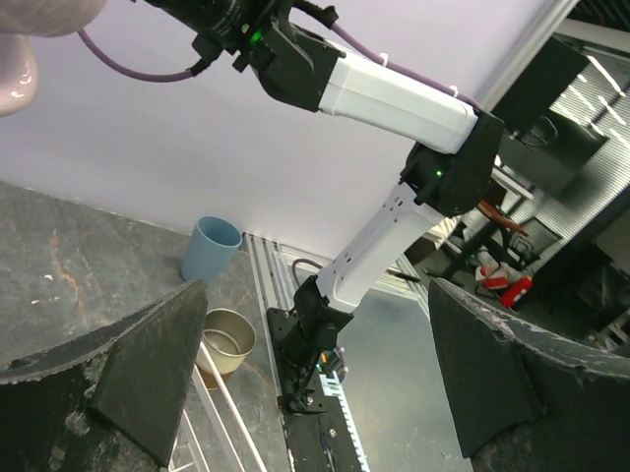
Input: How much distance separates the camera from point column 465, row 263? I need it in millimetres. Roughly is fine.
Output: Its depth is about 4023 millimetres.
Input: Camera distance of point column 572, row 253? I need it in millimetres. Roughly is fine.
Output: The camera is 3747 millimetres from point column 572, row 253.
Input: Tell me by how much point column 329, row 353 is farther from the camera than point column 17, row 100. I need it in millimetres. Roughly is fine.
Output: 509 millimetres.
